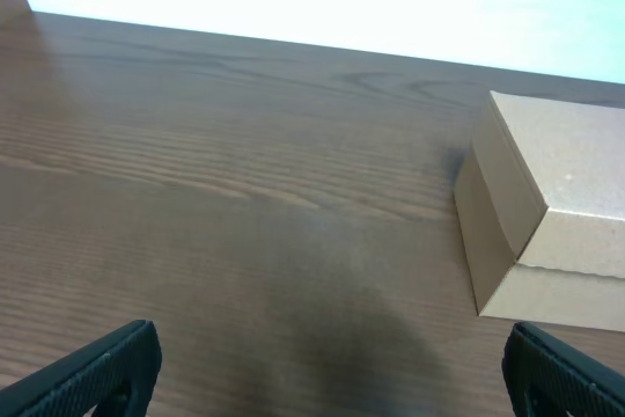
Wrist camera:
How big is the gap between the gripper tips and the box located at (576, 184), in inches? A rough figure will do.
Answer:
7 inches
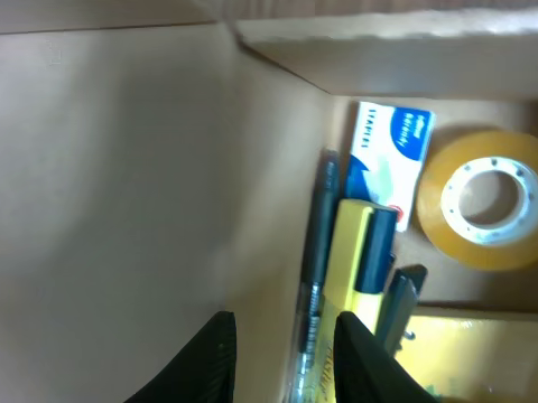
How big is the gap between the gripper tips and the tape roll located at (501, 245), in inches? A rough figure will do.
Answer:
4 inches
